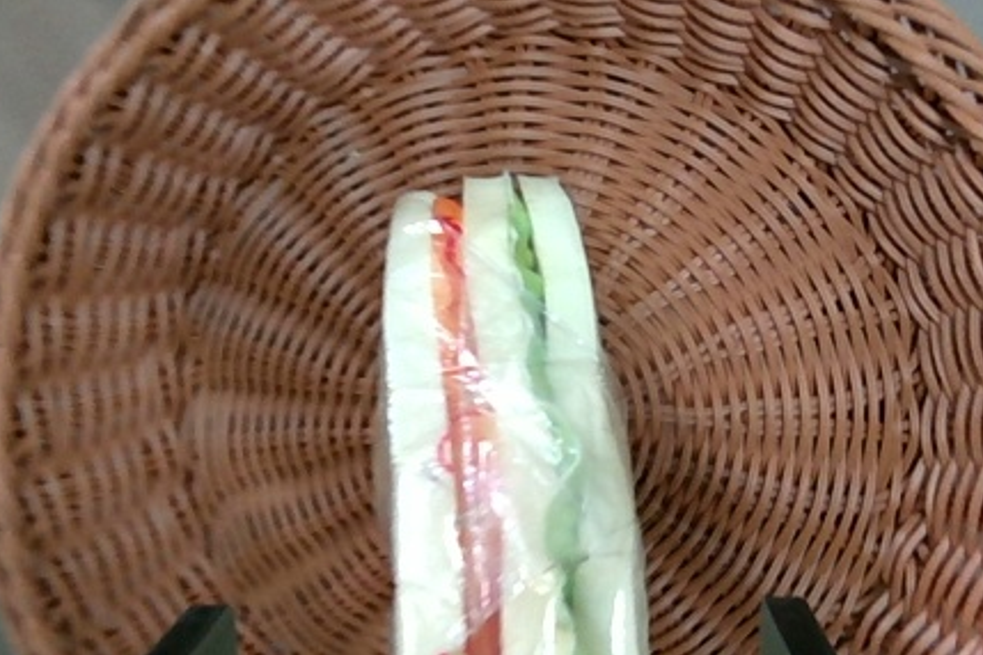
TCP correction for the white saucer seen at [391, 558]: not in this picture
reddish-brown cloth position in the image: not in this picture
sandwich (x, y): [507, 527]
